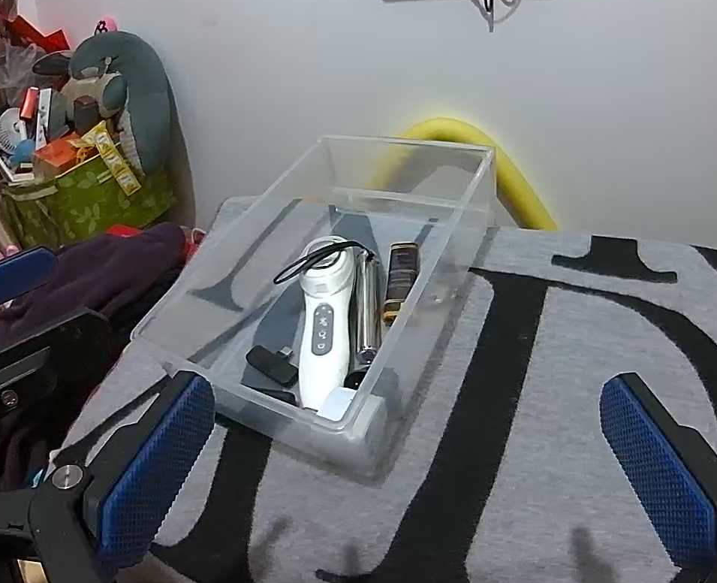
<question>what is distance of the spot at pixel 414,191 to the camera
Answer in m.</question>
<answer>About 0.407 meters from the camera.</answer>
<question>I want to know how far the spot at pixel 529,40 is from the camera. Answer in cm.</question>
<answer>91.2 centimeters from the camera.</answer>
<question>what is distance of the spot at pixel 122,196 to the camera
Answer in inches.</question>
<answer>51.6 inches.</answer>
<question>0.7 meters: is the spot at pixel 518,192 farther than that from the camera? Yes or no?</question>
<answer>Yes</answer>
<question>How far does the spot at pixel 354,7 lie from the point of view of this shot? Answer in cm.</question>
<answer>Estimated at 101.0 centimeters.</answer>
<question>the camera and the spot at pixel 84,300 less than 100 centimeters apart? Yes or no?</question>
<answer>Yes</answer>
